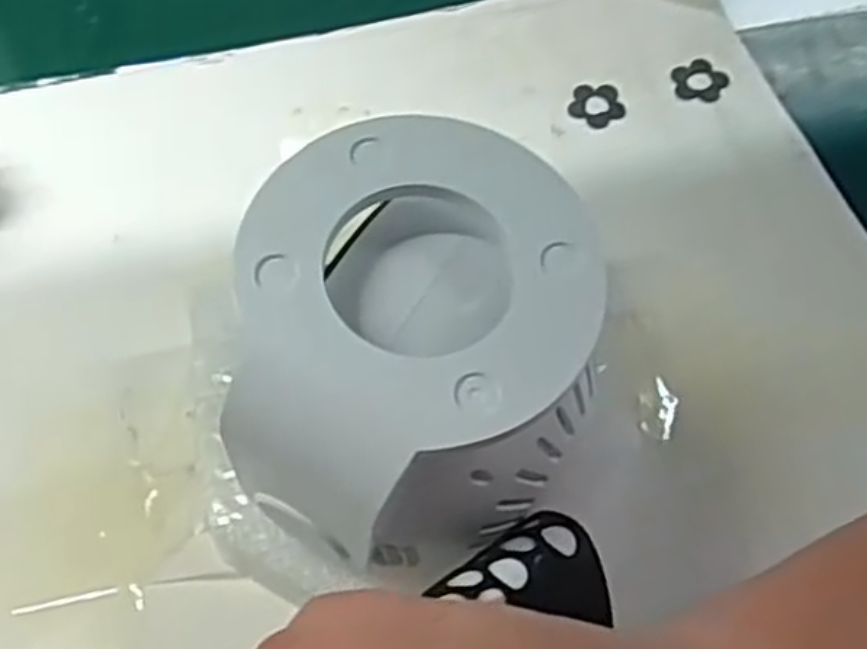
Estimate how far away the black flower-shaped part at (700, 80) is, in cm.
46.5
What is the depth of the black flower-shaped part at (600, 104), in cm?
46.2
